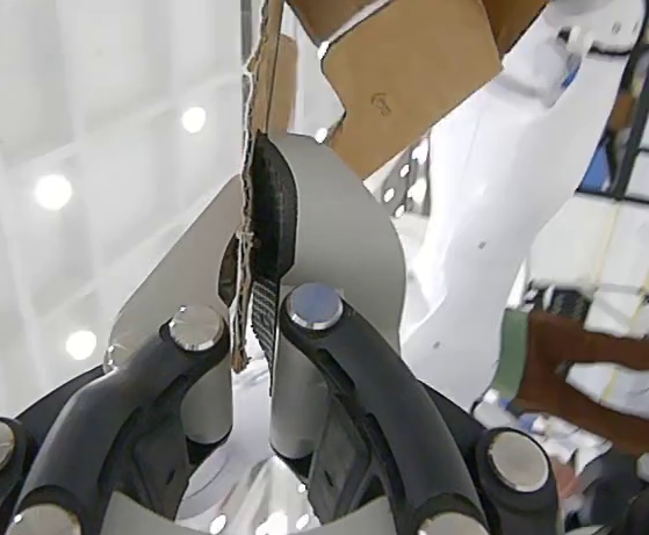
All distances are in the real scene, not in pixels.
the spot at pixel (149, 458) to the spot at pixel (337, 339) dist: 3.1 cm
depth to the spot at pixel (99, 520): 6.6 cm
the spot at pixel (149, 458) camera depth: 8.2 cm
the spot at pixel (473, 475) z-depth: 7.9 cm
